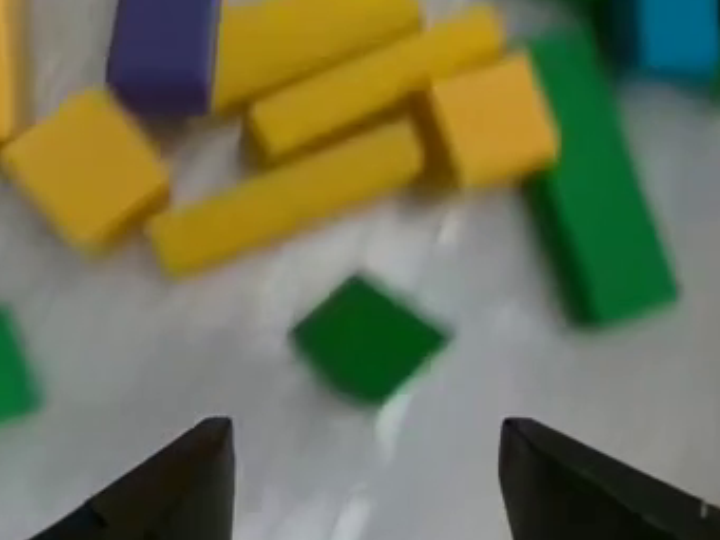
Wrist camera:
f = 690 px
Depth to the small green cube, please. Answer in a sentence.
=> The camera is separated from the small green cube by 189 mm.
How much left-right adjustment before the fingers are lined up with the small green cube? Answer in a sentence.
=> I need to move sideways to line up with the small green cube, and the move is 8 mm right.
